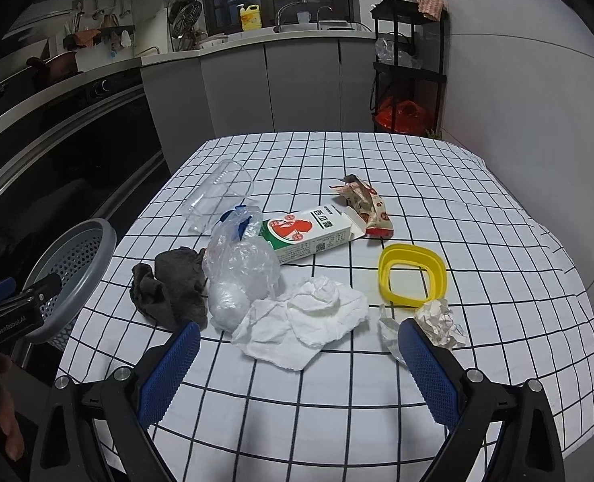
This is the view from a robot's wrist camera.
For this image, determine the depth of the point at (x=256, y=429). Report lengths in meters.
It's roughly 0.140 meters from the lens.
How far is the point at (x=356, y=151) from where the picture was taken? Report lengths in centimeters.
Maybe 47.9 centimeters.
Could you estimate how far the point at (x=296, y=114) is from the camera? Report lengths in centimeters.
I'd estimate 117.8 centimeters.
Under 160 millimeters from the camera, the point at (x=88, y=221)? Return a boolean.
False
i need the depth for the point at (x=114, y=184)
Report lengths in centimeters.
Around 60.6 centimeters.
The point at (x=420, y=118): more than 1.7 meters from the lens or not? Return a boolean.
False
